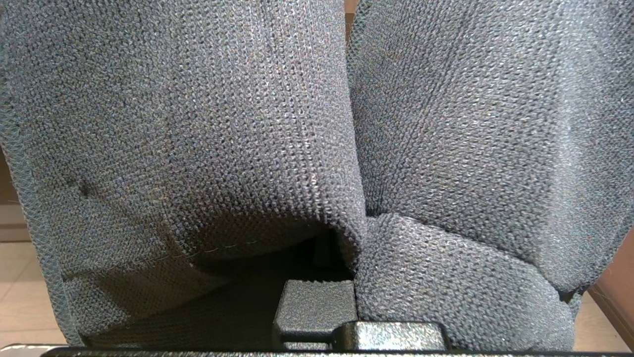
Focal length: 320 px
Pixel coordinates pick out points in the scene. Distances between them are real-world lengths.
Please compute the straight-line distance between point 42,323 and point 592,297. Tell me briefly.
Answer:
It's about 133.8 cm.
Could you estimate how far point 592,297 is from the camera? Tell me briefly.
Answer:
81.7 cm, roughly.
please estimate depth for point 42,323
Tell me briefly.
Answer:
72.1 cm, roughly.
